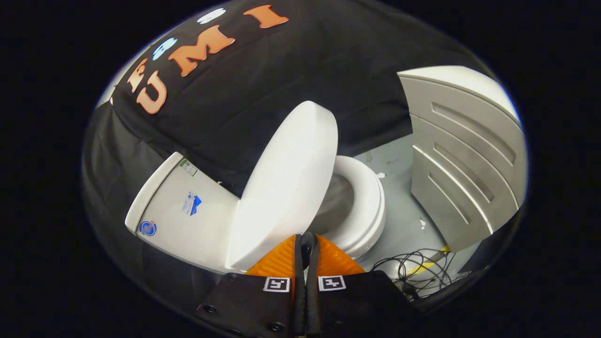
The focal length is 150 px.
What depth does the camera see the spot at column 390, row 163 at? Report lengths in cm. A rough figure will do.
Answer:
105 centimetres
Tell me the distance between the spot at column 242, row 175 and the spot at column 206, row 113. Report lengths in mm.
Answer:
727 millimetres
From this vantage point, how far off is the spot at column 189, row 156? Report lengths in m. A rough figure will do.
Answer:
1.06 metres
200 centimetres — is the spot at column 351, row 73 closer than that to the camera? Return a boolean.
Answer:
true
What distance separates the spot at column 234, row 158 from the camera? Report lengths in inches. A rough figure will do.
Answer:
46 inches
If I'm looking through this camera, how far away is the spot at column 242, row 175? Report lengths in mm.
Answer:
1326 millimetres
